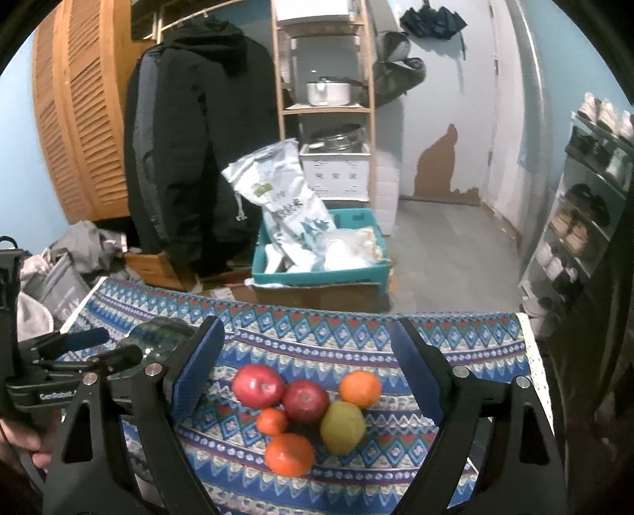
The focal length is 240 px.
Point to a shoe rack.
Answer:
[591, 206]

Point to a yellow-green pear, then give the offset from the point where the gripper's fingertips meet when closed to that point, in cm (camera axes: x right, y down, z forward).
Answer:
[343,427], offset (4.5, 18.0, 12.3)

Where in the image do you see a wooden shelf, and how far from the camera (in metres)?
(327, 111), 0.658 metres

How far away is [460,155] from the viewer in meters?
1.32

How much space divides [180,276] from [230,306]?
627 millimetres

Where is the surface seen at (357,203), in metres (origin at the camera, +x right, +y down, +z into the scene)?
(0.171, -0.178, 0.796)

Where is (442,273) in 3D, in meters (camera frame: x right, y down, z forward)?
(0.638, 0.080, 1.018)

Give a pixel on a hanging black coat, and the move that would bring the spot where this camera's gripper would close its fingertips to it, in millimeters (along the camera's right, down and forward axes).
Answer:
(197,139), offset (-289, -347, 420)

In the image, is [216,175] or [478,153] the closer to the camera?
[216,175]

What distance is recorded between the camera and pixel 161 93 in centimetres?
46.1

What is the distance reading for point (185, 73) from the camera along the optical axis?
1.513ft

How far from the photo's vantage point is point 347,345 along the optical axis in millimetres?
404

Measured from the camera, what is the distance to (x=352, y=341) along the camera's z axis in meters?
0.41

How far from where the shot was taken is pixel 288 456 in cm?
22.6

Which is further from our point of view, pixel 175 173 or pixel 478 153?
pixel 478 153

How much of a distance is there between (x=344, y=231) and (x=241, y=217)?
0.27 m

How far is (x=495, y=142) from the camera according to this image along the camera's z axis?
1165 millimetres

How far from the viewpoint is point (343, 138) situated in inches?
30.70

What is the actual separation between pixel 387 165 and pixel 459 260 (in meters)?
0.60

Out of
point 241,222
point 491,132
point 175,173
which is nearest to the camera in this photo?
point 175,173

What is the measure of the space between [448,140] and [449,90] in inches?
13.51
